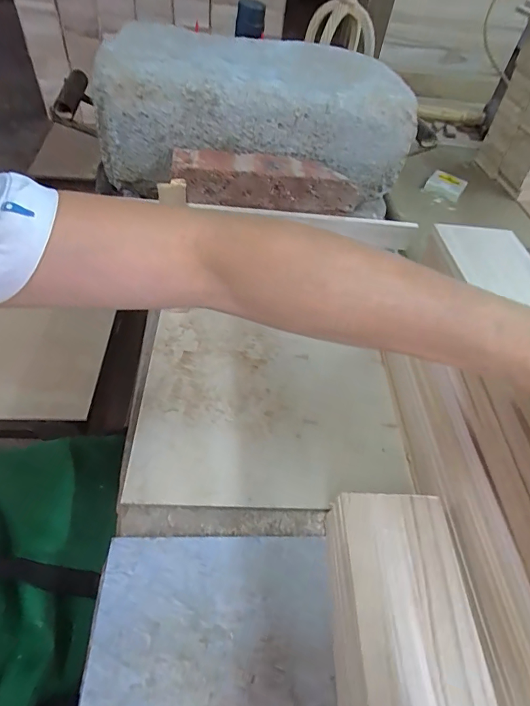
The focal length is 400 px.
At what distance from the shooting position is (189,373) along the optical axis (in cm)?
49.8

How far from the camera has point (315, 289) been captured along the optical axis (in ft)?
0.76

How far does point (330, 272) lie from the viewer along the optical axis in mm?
225

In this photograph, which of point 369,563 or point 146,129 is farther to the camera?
point 146,129

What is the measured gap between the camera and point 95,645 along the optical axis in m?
0.32

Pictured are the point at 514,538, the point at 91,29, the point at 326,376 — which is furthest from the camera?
the point at 91,29

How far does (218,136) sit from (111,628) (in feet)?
1.57

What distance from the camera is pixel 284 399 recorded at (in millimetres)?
490

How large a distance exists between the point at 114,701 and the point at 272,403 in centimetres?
29.7

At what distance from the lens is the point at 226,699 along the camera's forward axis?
0.31m

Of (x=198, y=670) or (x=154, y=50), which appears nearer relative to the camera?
(x=198, y=670)

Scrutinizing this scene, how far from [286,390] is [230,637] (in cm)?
25.8

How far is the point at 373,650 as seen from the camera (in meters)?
0.29

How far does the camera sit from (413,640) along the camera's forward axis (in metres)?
0.29

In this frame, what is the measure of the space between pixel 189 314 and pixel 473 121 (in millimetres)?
1001

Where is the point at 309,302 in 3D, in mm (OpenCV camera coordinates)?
(26, -30, 236)

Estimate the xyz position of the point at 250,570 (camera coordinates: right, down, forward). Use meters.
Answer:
(-0.013, 0.198, 0.365)

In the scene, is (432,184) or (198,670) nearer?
(198,670)

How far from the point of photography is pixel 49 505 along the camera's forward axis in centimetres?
42.9

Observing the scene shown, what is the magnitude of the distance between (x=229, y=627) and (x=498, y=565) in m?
0.22

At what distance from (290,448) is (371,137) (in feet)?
1.19

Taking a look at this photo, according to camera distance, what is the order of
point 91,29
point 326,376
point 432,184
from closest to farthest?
1. point 326,376
2. point 432,184
3. point 91,29

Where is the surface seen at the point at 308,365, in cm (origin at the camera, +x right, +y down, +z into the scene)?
(5.8, 1.7, 53.0)
